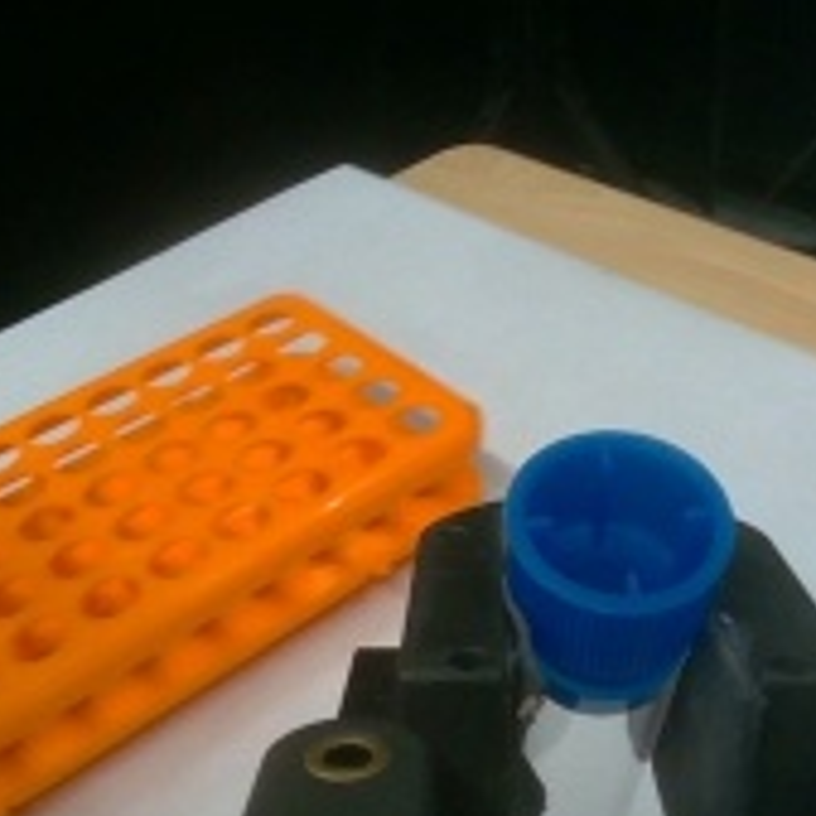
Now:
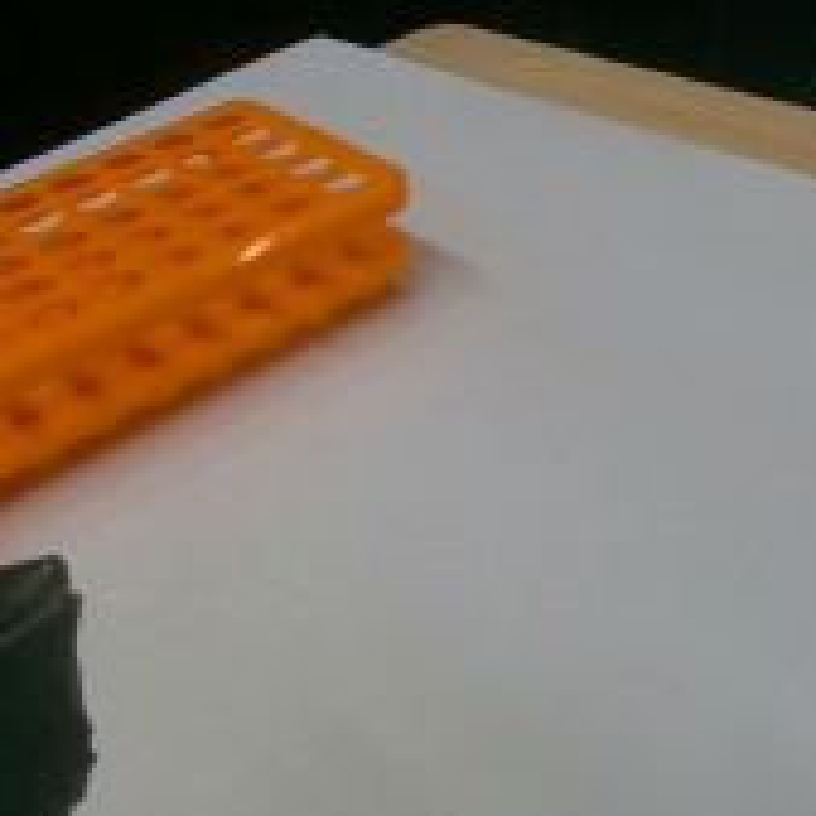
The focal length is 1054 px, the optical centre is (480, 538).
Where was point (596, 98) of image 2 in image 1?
[642, 252]
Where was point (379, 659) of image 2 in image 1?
out of view
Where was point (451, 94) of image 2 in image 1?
[494, 251]
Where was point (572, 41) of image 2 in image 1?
[567, 96]
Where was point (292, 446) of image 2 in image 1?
hidden
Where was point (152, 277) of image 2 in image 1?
[216, 549]
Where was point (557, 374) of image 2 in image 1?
hidden
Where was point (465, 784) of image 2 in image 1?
out of view
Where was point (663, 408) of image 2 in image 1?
hidden
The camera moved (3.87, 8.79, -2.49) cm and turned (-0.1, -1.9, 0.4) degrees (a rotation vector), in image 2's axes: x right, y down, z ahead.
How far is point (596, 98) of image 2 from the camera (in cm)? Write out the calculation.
Match in image 1: (642, 252)
Lens distortion: small
Corrected for the turn = (642, 252) rotated by (0.1, 1.9, -0.4) degrees = (676, 247)
Disparity in y = 247 - 98 = 149 px
Pixels from centre = 247 - 538 = -291 px
Depth = (focal length * move down - pixels from centre * move ahead) / disparity = (1054 * 8.79 - (-291) * (-2.49)) / 149 = (9264.66 - 724.59) / 149 = 8540.07 / 149 = 57.3 cm
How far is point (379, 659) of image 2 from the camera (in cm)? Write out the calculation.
Match in image 1: out of view, so can't triangulate
Depth by eye ≈ 27.6 cm
